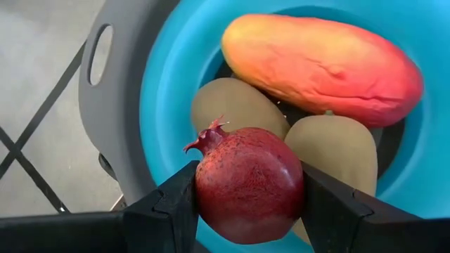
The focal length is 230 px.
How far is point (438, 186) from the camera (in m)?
0.118
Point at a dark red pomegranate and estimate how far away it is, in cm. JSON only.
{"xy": [247, 184], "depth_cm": 8.2}
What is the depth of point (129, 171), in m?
0.117
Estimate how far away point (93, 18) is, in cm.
138.2
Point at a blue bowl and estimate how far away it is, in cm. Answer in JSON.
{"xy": [168, 106], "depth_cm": 13.8}
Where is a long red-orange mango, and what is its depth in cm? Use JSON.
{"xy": [324, 67], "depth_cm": 11.4}
